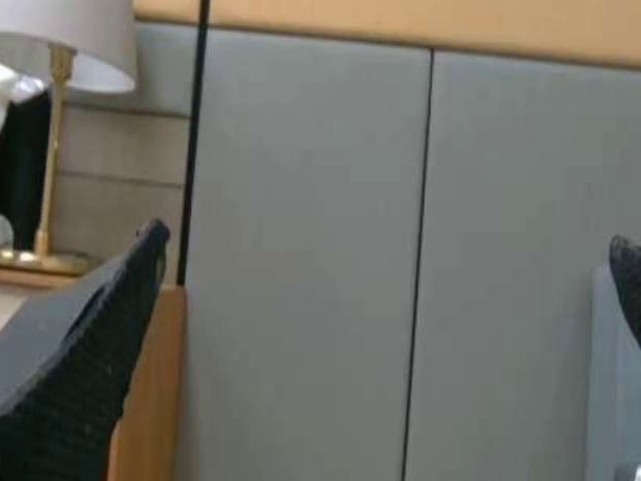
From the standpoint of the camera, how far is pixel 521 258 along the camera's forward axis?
1.14 m

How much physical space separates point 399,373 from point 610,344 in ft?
1.46

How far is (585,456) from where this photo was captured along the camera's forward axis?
110.0 cm

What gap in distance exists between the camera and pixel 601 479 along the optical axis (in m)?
0.98

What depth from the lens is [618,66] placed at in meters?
1.14

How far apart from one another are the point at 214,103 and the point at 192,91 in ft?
0.19

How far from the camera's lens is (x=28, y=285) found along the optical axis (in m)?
0.94

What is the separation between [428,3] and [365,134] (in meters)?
0.27

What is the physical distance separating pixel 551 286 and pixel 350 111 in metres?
0.55

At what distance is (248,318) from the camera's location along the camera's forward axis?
121.4cm

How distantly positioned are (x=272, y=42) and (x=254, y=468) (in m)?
0.76

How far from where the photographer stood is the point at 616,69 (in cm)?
113.5

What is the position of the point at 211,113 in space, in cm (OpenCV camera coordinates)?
(-25.7, -22.5, 124.2)

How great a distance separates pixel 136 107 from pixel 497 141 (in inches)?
33.64

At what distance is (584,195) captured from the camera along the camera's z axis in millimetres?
1134

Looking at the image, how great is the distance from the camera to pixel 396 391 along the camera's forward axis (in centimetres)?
116.8

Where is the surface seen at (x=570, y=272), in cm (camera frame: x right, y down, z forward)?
(56.9, 5.5, 113.0)

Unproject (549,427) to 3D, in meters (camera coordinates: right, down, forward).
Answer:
(0.518, 0.318, 1.120)
